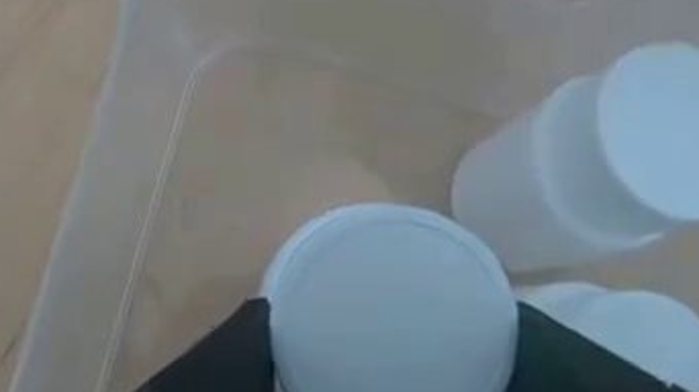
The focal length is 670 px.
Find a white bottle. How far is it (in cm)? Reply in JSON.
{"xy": [620, 166], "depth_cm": 12.1}
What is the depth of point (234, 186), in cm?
18.2
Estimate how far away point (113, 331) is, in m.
0.173
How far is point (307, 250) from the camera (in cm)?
10.0
